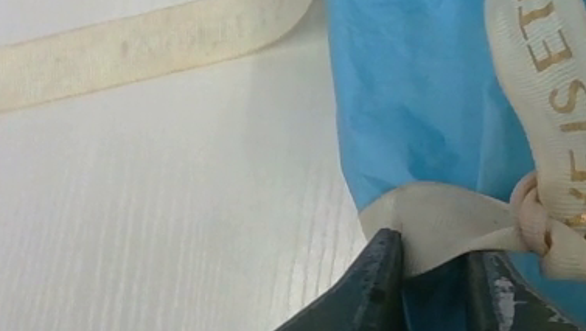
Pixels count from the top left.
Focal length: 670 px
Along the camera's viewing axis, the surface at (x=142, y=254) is 252 millimetres out.
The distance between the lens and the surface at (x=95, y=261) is 257 millimetres.
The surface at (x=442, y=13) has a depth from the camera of 171 millimetres.
